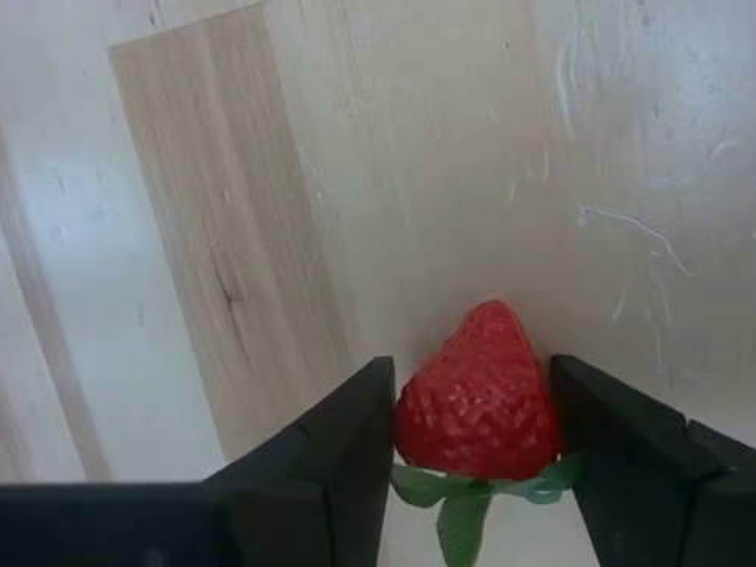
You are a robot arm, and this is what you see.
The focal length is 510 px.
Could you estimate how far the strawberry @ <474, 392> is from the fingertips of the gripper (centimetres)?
2 centimeters
